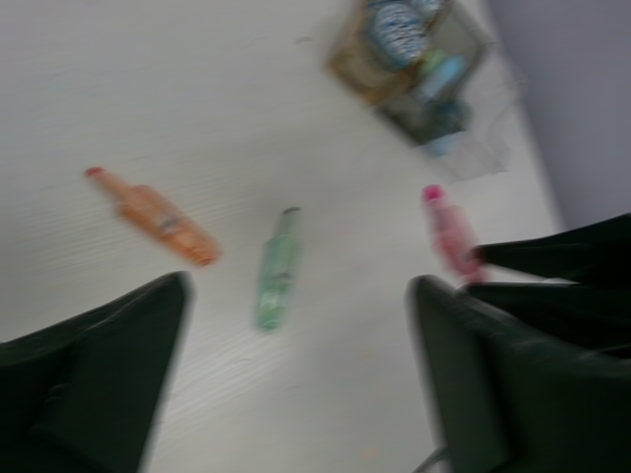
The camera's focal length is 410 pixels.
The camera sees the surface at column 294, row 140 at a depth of 0.417 m.
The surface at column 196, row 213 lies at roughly 0.350 m from the camera.
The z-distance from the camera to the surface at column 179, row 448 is 0.315 m.
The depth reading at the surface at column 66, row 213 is 0.297 m.
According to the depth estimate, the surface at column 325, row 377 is 0.396 m from the camera.
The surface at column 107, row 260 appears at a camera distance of 0.307 m.
